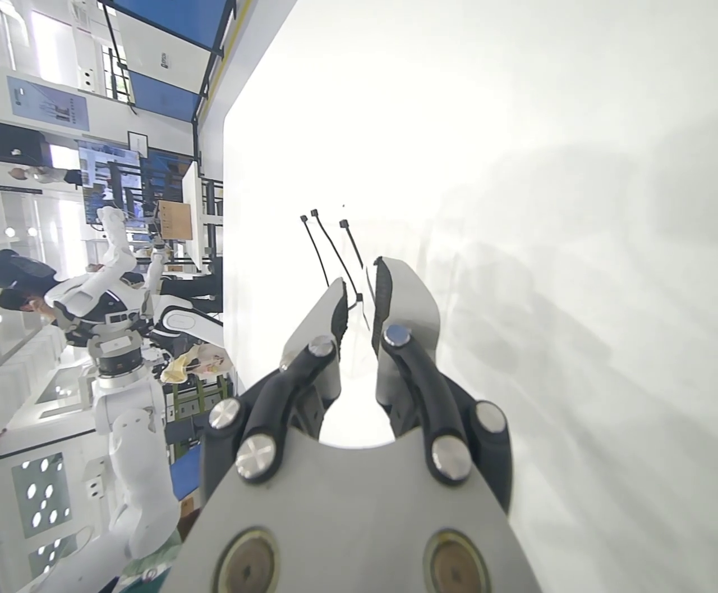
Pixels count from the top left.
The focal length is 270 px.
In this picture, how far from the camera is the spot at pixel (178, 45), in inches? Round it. 116
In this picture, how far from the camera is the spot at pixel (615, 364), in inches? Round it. 4
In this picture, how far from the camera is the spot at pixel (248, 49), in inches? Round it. 91
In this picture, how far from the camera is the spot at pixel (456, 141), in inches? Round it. 5
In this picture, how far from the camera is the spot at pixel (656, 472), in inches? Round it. 3
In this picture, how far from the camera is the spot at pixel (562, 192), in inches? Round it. 4
